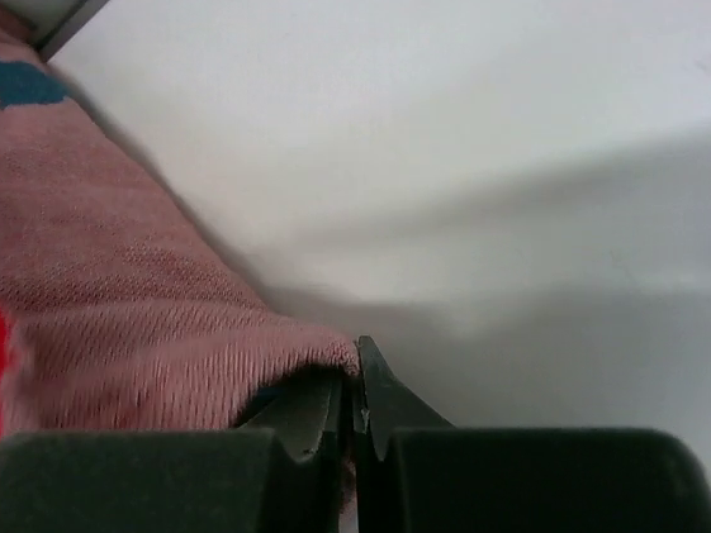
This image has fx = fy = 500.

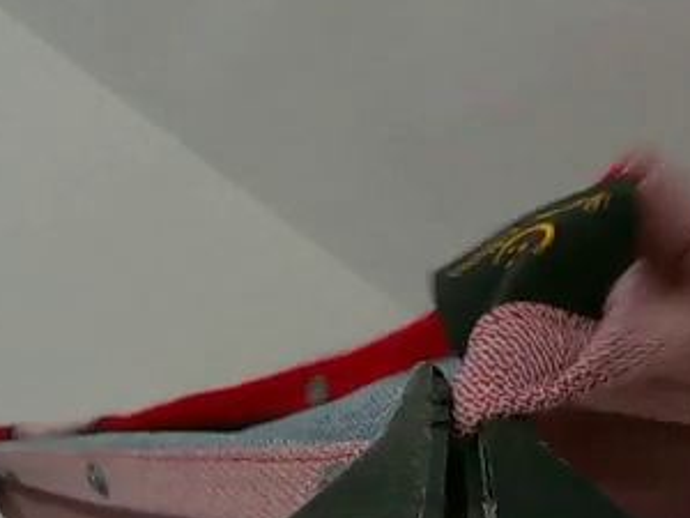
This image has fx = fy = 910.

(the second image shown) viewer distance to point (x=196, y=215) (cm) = 83
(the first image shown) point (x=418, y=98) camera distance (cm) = 15
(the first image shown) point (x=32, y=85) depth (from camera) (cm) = 25
